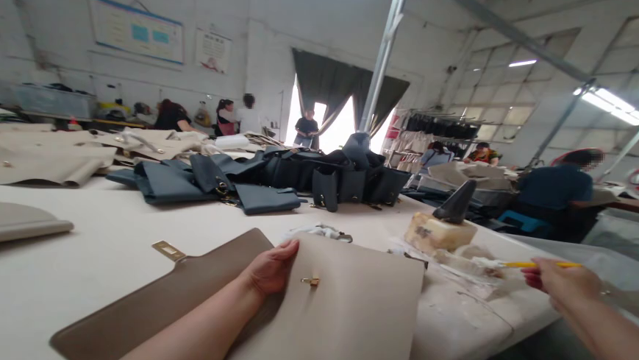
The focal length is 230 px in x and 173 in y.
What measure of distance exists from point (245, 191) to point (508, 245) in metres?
0.892

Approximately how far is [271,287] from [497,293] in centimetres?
43.4

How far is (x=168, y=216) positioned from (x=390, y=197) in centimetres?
77.0

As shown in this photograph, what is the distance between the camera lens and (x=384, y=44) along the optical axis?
138.5 centimetres

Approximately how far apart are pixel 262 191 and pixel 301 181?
227mm

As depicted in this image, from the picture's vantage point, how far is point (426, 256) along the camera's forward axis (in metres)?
0.540

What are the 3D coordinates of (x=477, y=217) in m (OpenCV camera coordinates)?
(0.778, 0.245, 1.125)

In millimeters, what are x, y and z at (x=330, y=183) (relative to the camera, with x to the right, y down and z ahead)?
(35, 19, 758)

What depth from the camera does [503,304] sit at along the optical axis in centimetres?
38.4

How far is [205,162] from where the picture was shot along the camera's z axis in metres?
0.792

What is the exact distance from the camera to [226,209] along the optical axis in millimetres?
695

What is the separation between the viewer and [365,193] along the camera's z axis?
95.2 cm

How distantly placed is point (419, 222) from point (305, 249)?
37.4 centimetres

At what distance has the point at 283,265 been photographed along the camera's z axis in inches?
13.44

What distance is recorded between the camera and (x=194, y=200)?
723 millimetres

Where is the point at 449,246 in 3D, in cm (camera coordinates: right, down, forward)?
(30.4, 20.6, 52.0)

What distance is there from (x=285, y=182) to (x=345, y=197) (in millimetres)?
260

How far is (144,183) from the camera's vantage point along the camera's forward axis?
75.6cm
